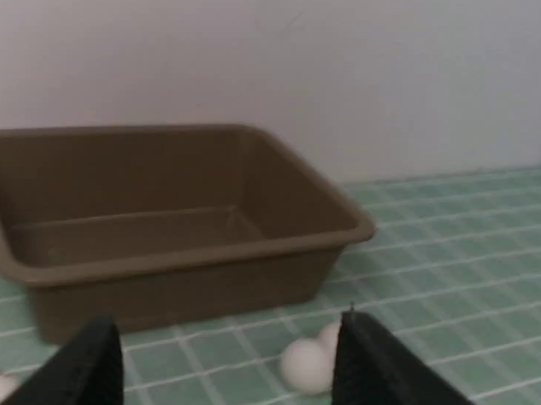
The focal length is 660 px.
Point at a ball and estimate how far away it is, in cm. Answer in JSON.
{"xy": [306, 367], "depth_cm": 48.3}
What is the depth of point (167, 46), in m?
0.621
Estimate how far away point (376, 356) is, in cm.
9.7
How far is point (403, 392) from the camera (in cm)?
8.7
